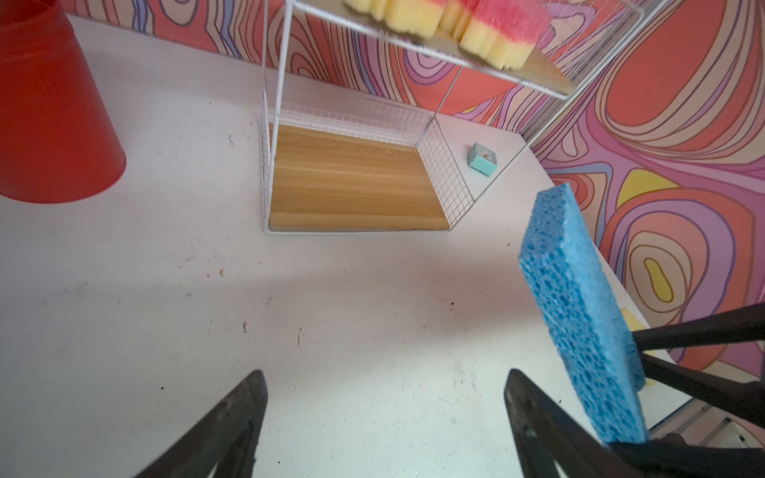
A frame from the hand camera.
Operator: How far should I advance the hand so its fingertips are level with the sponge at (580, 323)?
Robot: 1.2 cm ahead.
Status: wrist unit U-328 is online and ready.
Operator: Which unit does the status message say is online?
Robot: The status message says unit U-328 is online.
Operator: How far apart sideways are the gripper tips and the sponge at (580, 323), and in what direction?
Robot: 7.3 cm to the right, approximately.
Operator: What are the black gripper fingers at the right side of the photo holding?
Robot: A blue sponge
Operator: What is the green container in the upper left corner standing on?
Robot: The container is red, not green; it stands on a white surface
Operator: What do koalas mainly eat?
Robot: Eucalyptus leaves
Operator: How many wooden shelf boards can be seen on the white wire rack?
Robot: There are two wooden shelf boards in view.
